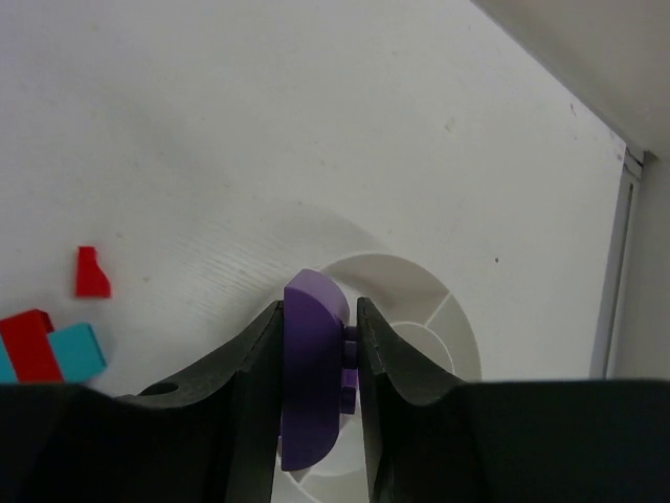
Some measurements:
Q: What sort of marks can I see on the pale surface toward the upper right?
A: It has a few small dark specks and faint smudges scattered across it.
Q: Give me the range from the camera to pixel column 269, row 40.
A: 36.0 cm
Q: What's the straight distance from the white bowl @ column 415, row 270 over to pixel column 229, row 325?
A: 13.8 cm
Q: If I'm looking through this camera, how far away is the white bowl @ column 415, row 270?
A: 26.8 cm
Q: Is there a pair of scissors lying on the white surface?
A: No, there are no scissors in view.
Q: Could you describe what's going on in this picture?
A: A dark two-fingered gripper is holding a purple object with a curved outline above a round white container. They are over a pale surface in dim light, with a few red and teal pieces off to the left.
